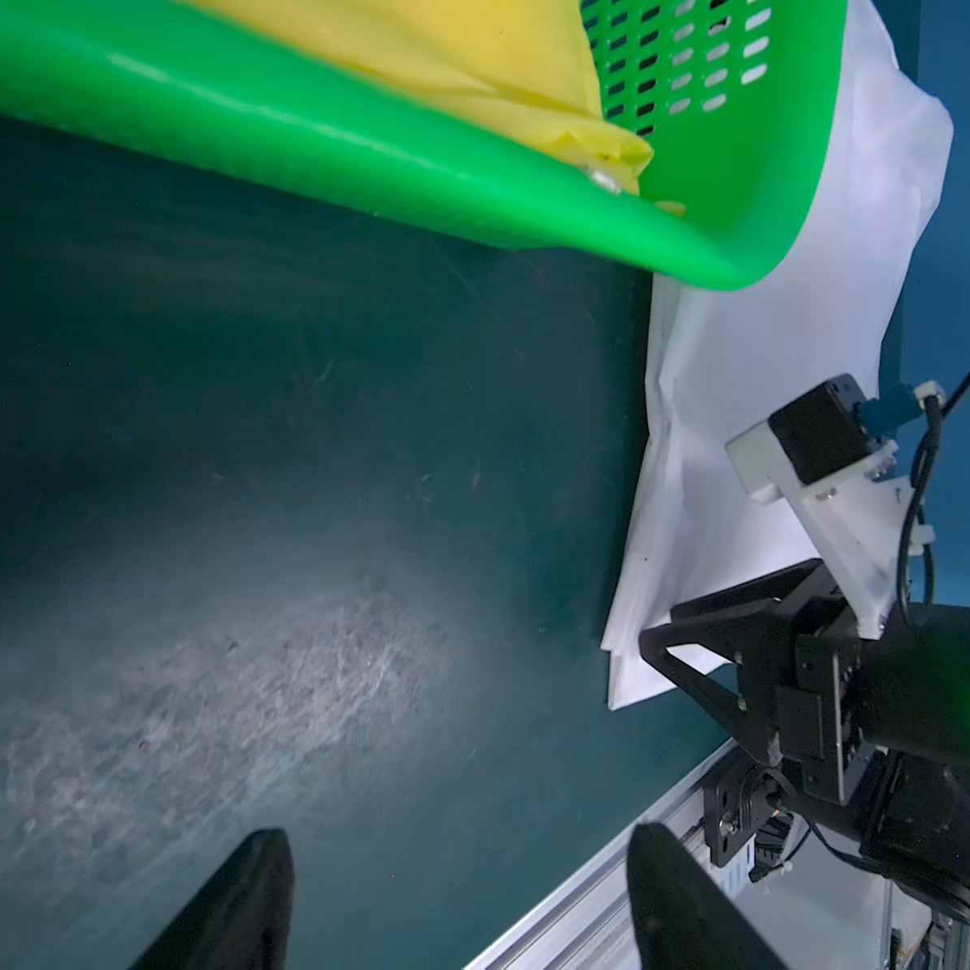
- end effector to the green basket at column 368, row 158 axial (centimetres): 4.0
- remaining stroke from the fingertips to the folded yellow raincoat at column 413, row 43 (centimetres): 12.1
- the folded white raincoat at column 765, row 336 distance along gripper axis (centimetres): 23.5
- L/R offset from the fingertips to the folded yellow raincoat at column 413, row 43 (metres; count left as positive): +0.015
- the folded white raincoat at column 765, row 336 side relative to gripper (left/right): right
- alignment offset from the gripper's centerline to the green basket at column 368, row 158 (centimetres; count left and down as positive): [+1.6, -9.4]
